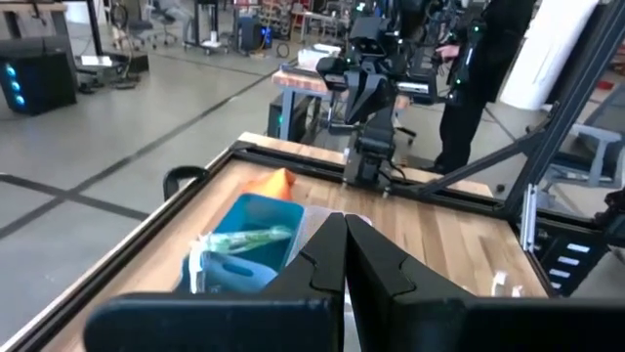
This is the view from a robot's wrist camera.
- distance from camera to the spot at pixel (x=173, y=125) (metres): 3.00
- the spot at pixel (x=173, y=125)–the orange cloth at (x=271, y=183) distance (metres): 2.70
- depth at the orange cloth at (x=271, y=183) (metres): 0.67
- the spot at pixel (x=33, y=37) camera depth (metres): 2.92
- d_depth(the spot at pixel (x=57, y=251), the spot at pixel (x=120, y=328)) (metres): 1.52
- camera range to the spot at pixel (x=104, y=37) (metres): 4.37
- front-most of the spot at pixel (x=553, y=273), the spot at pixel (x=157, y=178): spot at pixel (x=553, y=273)
